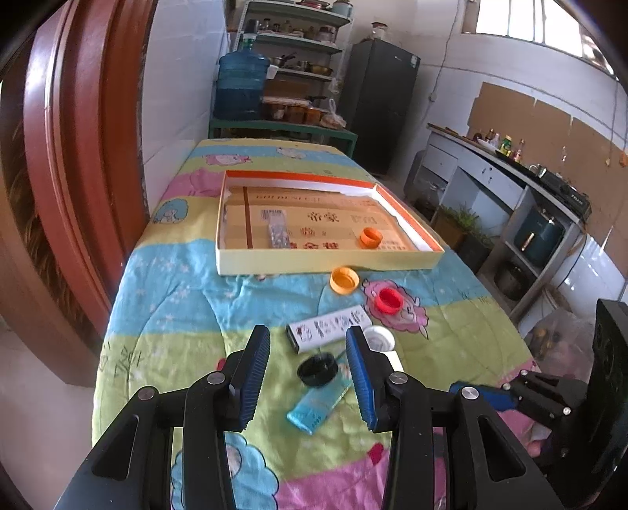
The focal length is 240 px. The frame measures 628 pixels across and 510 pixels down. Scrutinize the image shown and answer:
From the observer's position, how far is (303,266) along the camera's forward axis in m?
0.255

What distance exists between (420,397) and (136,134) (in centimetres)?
35.8

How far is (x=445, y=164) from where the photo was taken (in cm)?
129.7

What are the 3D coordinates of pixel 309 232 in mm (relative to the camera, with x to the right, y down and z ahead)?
(1, -49, 323)

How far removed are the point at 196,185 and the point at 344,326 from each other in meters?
0.355

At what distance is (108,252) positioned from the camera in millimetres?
224

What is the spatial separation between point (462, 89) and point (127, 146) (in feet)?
8.123

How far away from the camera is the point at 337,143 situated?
2.246 metres

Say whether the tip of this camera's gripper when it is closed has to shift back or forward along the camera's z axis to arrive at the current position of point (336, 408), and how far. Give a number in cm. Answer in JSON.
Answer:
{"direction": "forward", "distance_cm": 2.8}

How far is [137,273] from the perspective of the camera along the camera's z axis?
0.693 ft

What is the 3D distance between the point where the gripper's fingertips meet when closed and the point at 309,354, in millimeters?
71

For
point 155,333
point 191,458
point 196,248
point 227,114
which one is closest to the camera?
point 191,458

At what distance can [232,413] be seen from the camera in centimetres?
6.4

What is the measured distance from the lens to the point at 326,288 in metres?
0.254

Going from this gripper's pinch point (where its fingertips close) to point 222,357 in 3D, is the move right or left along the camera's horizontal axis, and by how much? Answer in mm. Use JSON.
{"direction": "left", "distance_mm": 67}

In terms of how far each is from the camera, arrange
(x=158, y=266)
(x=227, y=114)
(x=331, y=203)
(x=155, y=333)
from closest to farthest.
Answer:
(x=155, y=333)
(x=158, y=266)
(x=331, y=203)
(x=227, y=114)

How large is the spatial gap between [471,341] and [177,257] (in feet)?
1.164

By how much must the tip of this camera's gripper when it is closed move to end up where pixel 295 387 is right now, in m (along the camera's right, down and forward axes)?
(-0.010, 0.054, 0.037)

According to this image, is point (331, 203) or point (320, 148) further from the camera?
point (320, 148)

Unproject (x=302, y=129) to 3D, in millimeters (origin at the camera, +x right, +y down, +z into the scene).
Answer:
(-34, -734, 1128)

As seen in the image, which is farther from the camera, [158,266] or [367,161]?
[367,161]

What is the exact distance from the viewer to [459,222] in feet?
4.227

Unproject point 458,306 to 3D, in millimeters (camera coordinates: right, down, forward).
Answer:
(197, 50, 275)

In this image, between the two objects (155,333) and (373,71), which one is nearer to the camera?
(155,333)

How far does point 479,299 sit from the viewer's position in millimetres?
296

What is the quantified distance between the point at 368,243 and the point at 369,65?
2237 millimetres

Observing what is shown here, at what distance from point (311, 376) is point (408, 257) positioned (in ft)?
0.666
